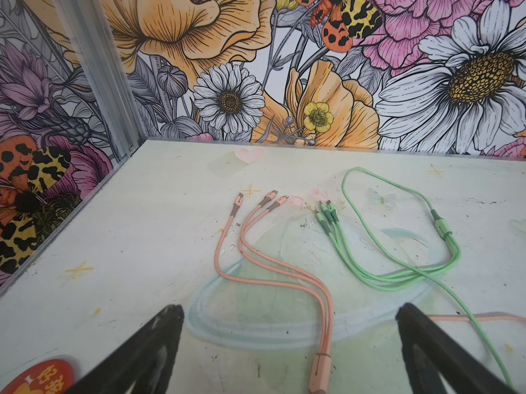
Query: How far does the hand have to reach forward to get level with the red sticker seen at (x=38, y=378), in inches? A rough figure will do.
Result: The gripper's remaining advance to be level with the red sticker seen at (x=38, y=378) is 1 in.
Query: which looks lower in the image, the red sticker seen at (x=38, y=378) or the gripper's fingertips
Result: The red sticker seen at (x=38, y=378) is lower in the image.
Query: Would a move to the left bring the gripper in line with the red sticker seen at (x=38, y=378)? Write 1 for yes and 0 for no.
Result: 1
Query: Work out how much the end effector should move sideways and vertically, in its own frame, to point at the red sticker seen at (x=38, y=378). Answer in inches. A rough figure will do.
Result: The alignment correction needed for the red sticker seen at (x=38, y=378) in the gripper's own frame is 7 in to the left and 4 in down.
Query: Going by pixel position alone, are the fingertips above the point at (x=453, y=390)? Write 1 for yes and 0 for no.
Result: 1.
